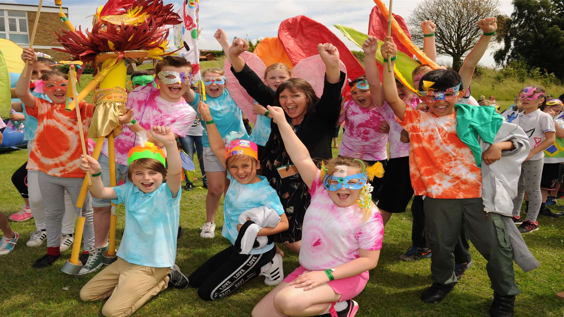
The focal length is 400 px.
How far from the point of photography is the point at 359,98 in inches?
151

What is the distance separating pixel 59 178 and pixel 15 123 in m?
1.57

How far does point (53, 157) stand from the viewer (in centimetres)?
370

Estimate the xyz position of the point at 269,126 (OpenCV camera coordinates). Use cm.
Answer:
(-12, -31, 381)

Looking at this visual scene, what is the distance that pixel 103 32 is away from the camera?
3152 mm

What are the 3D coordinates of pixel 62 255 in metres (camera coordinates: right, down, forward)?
(-2.19, 0.97, 4.00)

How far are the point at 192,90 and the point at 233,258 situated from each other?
1716mm

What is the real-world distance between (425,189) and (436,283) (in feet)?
2.70

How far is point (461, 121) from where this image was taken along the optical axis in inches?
116

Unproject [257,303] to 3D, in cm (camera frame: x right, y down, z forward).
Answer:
(-20, 117, 325)

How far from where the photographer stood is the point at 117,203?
3.38m

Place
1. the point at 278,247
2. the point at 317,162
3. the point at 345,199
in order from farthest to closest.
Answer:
1. the point at 278,247
2. the point at 317,162
3. the point at 345,199

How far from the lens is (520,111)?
5.42 metres

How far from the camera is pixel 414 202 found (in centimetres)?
402

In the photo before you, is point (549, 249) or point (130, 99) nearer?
point (130, 99)

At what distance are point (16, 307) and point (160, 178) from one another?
4.79 ft

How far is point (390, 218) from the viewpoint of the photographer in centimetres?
557

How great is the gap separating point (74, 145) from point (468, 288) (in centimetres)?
378

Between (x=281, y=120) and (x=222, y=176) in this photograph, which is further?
(x=222, y=176)

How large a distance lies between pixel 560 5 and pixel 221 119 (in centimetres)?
4053

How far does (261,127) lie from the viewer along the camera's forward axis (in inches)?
151

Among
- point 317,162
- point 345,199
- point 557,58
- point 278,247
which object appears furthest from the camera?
point 557,58

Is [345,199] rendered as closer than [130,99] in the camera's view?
Yes
